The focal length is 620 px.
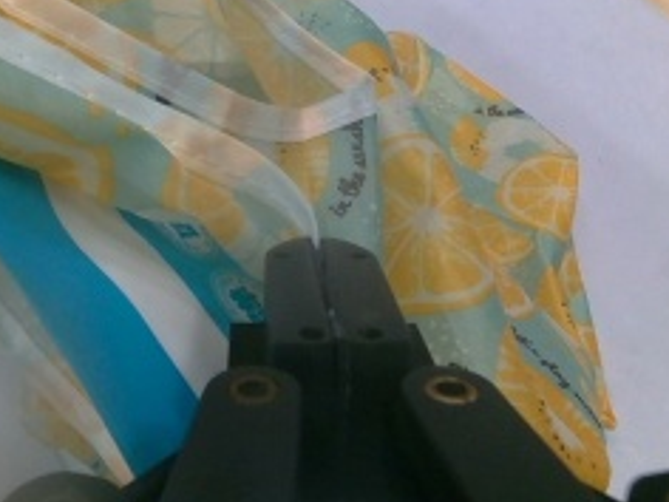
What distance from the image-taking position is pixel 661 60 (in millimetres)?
355

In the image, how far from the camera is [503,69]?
0.350m

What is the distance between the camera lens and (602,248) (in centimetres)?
33.2

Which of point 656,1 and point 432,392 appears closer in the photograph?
point 432,392

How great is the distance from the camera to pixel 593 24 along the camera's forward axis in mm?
358

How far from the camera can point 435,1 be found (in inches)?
14.07

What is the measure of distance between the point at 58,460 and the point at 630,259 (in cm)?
30.9

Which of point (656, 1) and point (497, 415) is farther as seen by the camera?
point (656, 1)

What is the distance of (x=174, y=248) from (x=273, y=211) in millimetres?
23

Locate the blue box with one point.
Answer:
(46, 296)

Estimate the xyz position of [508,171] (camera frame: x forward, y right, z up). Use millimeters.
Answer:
(297, 80, 37)

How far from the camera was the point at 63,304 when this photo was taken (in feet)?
0.327

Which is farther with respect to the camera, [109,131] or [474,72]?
[474,72]

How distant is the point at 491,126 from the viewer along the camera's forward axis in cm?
31.1

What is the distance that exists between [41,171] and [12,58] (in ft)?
0.088

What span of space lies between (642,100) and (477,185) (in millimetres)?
121

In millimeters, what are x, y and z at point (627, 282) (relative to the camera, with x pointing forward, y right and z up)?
(329, 146, -16)

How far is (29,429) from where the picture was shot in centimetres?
29.6
